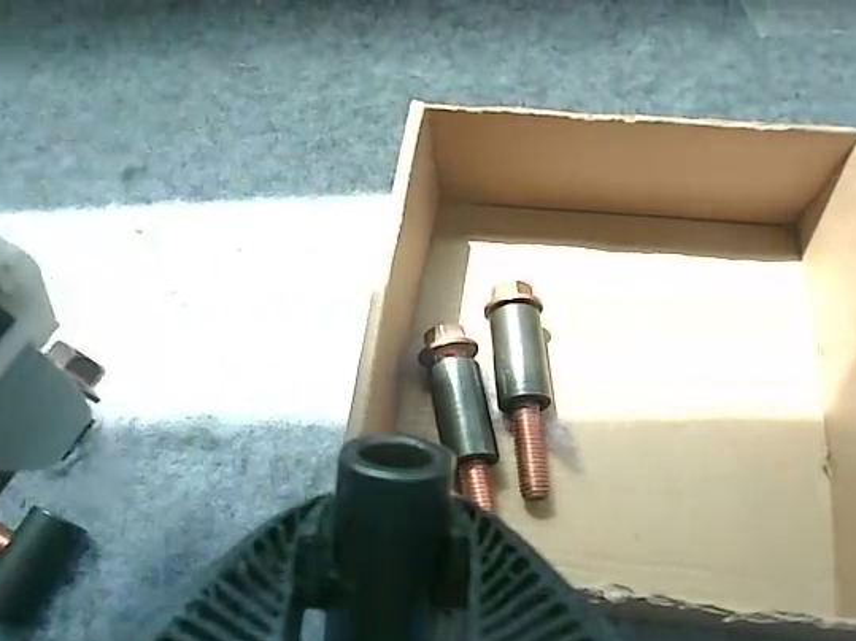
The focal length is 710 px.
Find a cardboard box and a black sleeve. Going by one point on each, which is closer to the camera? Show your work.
Cardboard box: pixel (407, 237), depth: about 23.1 cm
Black sleeve: pixel (383, 597), depth: about 11.3 cm
Compare the depths: 11.3 < 23.1
Closer to the camera: black sleeve
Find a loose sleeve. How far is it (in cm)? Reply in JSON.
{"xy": [27, 564], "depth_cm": 21.7}
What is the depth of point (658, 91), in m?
0.307
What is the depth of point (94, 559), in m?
0.231
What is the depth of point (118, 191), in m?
0.297
